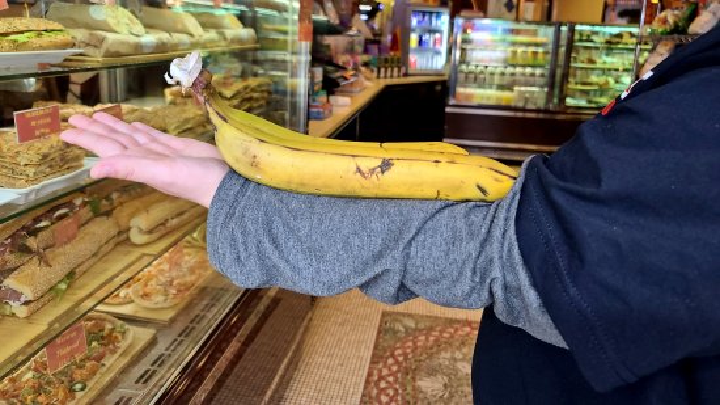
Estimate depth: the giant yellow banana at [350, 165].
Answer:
0.950 metres
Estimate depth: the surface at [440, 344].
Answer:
2.035 metres
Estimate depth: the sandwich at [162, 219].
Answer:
1.522 metres
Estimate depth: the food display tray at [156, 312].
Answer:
1.589 metres
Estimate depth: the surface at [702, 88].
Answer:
0.857 metres
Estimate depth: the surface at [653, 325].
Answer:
0.847 metres
